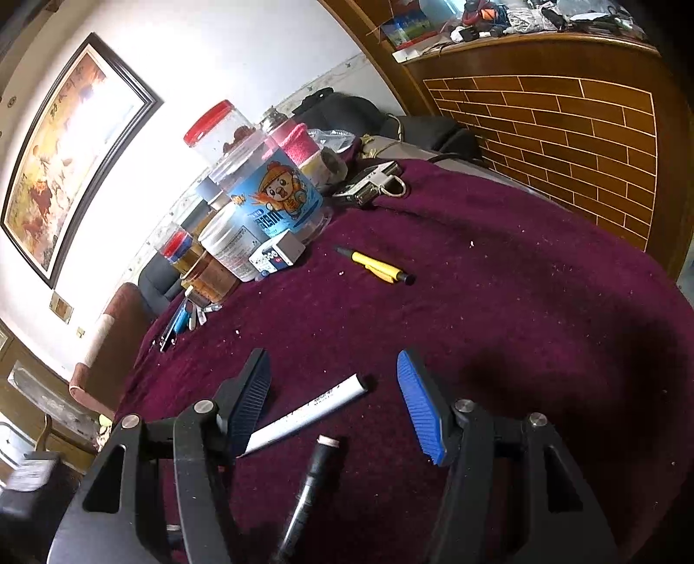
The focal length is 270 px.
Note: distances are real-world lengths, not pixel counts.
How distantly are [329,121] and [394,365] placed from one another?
137.7cm

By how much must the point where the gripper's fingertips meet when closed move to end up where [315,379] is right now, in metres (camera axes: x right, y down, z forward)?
(-0.015, 0.042, 0.082)

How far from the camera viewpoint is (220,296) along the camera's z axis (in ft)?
1.40

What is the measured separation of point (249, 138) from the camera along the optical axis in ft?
0.94

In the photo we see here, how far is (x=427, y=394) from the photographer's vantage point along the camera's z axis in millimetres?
81

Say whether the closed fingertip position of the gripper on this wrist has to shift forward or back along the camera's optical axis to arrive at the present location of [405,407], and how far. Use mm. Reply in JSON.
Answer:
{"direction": "forward", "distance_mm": 23}

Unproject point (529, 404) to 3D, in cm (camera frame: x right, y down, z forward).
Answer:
(10.6, 6.5, 10.4)

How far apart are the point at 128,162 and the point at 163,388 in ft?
5.30

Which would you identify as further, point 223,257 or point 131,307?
point 131,307

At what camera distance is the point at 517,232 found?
0.15 meters

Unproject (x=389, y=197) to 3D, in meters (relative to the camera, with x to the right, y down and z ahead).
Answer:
(0.064, -0.098, 0.285)

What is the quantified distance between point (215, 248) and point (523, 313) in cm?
38.2

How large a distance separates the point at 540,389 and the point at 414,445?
0.08m

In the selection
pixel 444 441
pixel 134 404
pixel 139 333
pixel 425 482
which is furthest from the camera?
pixel 139 333

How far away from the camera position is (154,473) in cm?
5.4

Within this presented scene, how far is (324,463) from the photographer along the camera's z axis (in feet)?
0.48

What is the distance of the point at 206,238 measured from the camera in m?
0.36

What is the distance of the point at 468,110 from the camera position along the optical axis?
748 millimetres

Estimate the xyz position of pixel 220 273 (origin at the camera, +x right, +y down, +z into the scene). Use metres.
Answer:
(-0.186, -0.019, 0.417)

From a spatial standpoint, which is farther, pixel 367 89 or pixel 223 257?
pixel 367 89

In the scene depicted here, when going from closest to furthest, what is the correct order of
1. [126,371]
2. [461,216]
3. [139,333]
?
1. [461,216]
2. [126,371]
3. [139,333]

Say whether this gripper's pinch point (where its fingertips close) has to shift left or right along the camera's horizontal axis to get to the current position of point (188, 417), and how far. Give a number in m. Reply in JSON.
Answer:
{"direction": "left", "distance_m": 0.046}

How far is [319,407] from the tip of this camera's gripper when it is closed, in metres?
0.07

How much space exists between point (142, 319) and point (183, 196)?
895mm

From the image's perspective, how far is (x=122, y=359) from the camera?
1206mm

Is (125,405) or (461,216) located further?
(125,405)

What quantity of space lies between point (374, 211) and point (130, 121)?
176.7cm
